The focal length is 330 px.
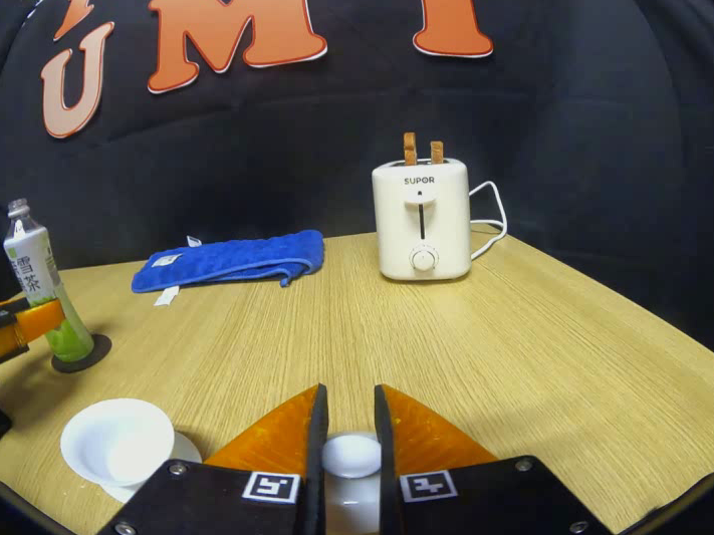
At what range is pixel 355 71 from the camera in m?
0.523

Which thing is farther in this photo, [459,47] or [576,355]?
[459,47]

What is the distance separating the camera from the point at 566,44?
439 millimetres

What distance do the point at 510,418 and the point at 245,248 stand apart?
0.550 metres

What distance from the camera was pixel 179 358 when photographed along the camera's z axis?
1.009 feet

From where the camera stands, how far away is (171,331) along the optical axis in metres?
0.368

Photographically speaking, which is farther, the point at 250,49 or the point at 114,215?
the point at 114,215

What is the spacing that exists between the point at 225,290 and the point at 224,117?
15.53 inches

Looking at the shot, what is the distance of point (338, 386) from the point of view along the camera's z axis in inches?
10.30

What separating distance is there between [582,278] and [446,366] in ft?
0.908

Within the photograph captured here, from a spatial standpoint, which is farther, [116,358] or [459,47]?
[459,47]

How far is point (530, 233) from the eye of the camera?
70.6 centimetres

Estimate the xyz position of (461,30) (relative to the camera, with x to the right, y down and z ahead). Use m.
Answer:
(0.226, -0.549, 0.467)

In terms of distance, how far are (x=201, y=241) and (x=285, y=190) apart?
246 millimetres

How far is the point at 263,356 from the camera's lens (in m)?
0.313

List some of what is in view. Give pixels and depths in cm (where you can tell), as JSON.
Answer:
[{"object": "folded blue towel", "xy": [234, 258], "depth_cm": 53.3}, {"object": "cream toaster", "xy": [420, 219], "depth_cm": 42.1}, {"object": "white teacup lid", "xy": [350, 457], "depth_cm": 10.1}, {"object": "open white teacup", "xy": [116, 442]}, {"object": "wooden table", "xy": [504, 359], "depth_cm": 26.3}, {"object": "bottle", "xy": [34, 275]}]

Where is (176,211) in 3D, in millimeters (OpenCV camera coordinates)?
(-411, -140, 642)

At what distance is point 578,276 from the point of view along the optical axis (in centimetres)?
38.6
